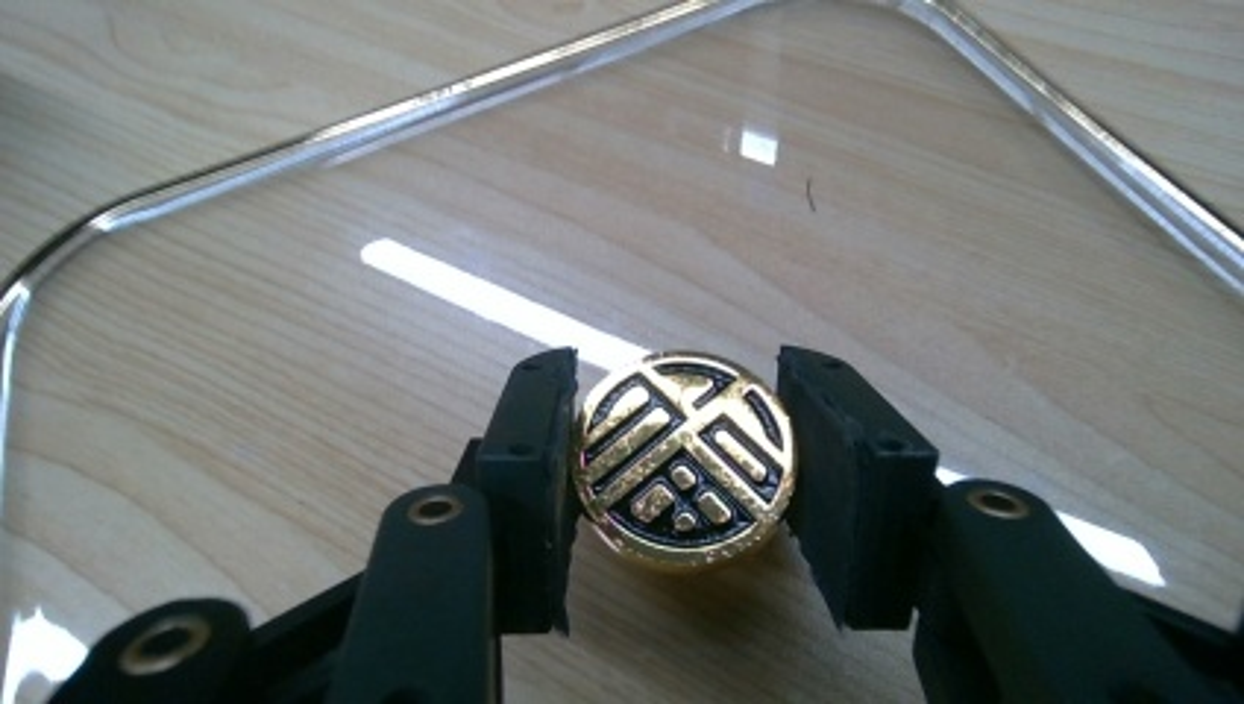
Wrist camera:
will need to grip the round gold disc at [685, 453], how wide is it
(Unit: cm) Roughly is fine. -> around 3 cm
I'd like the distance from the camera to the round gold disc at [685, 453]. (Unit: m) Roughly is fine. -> around 0.08 m
